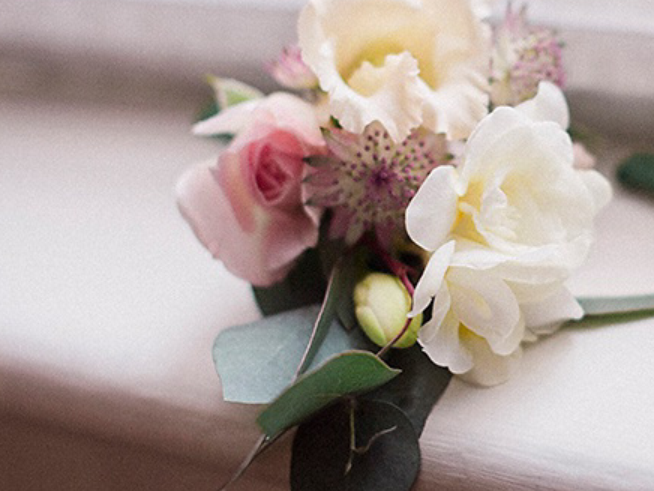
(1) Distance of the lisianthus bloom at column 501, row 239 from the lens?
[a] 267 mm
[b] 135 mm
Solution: [a]
